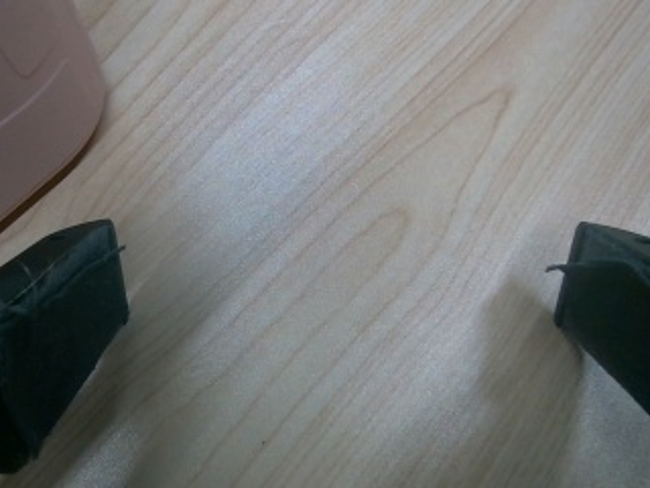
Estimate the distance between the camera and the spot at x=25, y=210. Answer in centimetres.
10.0 cm
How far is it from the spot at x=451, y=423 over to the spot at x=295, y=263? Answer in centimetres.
4.6 cm
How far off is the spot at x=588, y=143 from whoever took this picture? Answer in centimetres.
11.6 cm
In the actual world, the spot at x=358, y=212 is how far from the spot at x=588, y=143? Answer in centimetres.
6.4 cm
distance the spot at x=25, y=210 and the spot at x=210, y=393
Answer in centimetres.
6.2 cm
